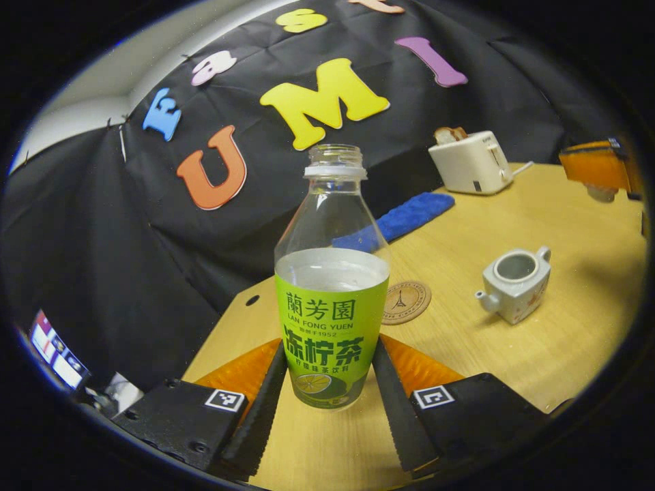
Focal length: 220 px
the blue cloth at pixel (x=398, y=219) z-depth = 52.8cm
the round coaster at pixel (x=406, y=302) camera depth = 27.0cm
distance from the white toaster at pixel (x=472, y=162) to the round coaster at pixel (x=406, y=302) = 38.4cm
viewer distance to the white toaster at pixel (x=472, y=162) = 37.5cm
